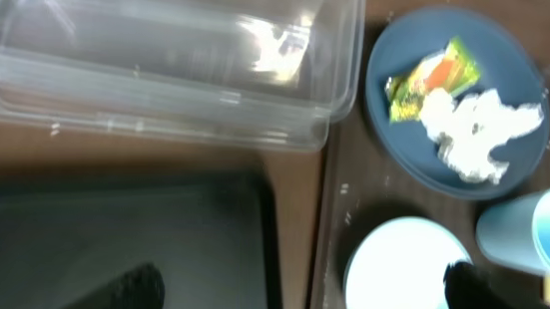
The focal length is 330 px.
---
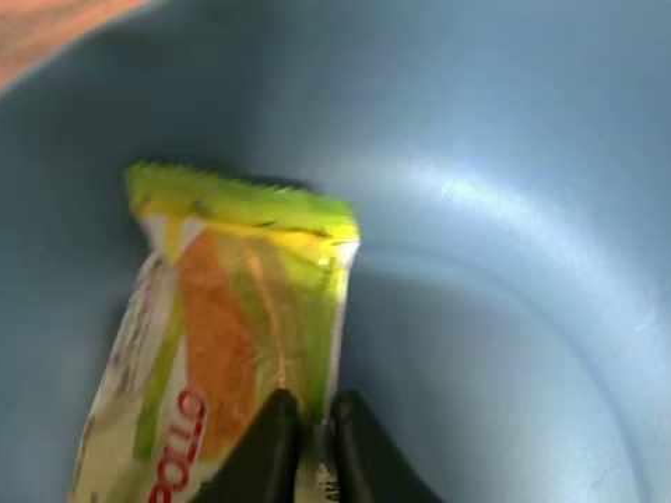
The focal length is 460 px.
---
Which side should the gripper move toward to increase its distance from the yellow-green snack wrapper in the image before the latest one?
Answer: left
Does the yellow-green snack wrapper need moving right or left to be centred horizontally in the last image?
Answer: right
